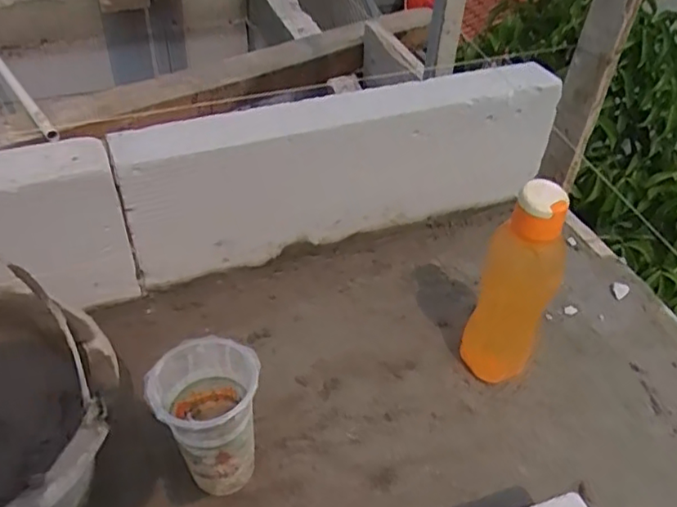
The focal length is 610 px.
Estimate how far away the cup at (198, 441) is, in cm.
57.9
